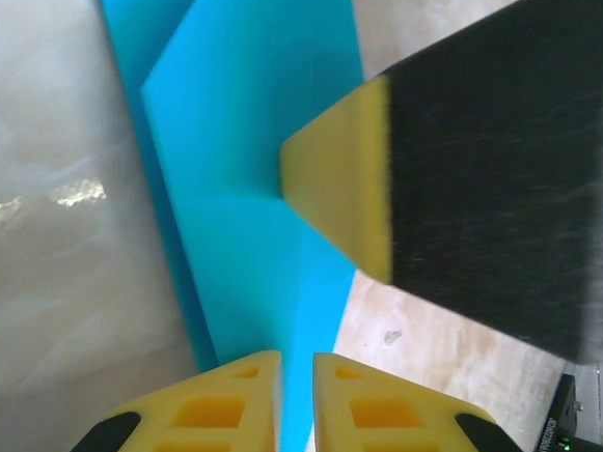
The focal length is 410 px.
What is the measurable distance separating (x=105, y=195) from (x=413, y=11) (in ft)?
0.508

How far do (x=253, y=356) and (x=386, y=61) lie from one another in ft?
0.412

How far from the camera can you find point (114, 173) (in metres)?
0.083

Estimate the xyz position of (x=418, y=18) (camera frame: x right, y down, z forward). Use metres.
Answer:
(0.052, -0.092, 0.179)

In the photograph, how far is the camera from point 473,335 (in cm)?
23.7

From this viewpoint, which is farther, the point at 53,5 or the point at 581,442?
the point at 581,442

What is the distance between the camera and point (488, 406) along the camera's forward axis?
0.260 meters

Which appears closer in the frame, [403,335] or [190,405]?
[190,405]

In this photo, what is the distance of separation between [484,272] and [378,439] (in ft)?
0.091

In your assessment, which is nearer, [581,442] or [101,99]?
[101,99]

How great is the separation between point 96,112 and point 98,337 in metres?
0.045

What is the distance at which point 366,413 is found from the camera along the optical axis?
0.235ft

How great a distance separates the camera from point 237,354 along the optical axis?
0.313 ft

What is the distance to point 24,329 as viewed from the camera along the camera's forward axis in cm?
7.3

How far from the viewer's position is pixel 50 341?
76 millimetres

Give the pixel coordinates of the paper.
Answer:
(250, 158)

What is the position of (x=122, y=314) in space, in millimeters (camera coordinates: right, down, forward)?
(-38, 19, 86)

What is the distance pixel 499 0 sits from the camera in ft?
0.846
